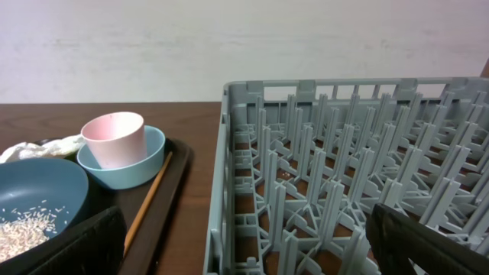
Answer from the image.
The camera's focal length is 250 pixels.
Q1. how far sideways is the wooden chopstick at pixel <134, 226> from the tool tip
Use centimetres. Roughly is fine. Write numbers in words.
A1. thirteen centimetres to the left

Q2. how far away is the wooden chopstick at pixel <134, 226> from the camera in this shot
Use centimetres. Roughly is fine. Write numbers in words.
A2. twenty-eight centimetres

